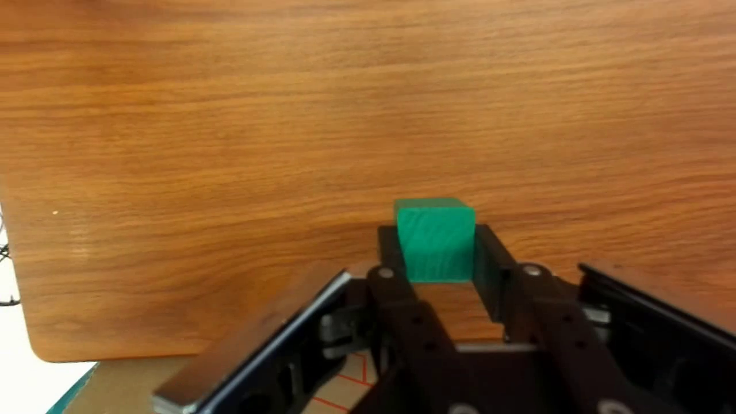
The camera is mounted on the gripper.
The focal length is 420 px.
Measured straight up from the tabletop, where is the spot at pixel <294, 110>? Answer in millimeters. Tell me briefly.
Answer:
The spot at pixel <294, 110> is 0 mm above the tabletop.
